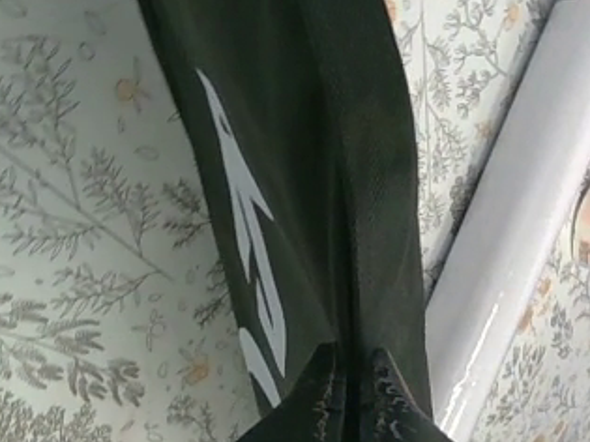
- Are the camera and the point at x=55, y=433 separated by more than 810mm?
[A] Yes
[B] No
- B
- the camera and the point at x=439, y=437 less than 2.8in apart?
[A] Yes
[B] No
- B
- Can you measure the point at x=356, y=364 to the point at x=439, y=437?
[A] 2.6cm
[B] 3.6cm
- B
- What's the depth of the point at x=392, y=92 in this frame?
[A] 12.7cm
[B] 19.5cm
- A
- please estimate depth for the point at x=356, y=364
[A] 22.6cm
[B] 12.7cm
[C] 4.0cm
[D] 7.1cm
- B
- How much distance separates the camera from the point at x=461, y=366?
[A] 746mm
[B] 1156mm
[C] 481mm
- C
